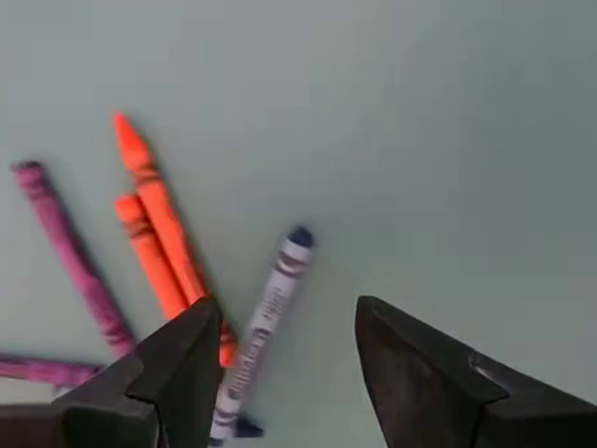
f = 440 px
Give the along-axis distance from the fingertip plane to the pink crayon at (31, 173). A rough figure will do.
The pink crayon at (31, 173): 2 inches.
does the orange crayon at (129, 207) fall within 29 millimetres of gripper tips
no
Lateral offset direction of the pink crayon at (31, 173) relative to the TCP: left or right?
Looks like left.
